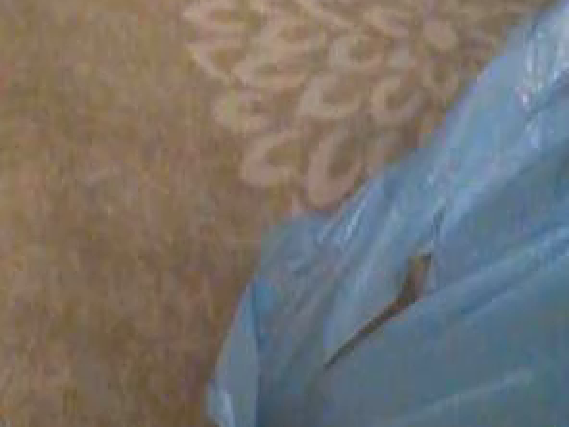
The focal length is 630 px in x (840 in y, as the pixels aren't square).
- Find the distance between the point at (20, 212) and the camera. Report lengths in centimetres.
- It's roughly 41.1 centimetres from the lens.
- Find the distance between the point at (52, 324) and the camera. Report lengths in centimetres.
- It's roughly 37.7 centimetres from the lens.
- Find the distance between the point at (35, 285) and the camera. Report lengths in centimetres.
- It's roughly 38.7 centimetres from the lens.
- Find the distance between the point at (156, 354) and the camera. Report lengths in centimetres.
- It's roughly 38.2 centimetres from the lens.
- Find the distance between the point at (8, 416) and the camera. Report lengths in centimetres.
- It's roughly 34.3 centimetres from the lens.
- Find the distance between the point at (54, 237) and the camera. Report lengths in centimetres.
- It's roughly 40.7 centimetres from the lens.
